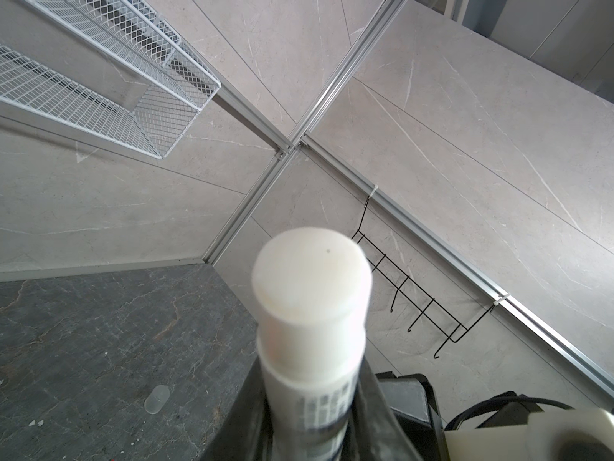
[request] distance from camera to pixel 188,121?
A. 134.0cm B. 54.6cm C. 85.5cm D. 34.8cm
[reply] D
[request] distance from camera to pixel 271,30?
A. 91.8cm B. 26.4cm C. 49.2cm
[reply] C
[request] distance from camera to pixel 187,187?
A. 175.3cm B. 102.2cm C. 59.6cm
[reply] C
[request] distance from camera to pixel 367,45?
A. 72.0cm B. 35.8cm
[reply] A
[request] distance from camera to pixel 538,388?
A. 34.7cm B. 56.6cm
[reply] B
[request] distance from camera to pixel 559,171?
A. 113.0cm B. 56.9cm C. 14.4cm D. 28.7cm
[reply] B
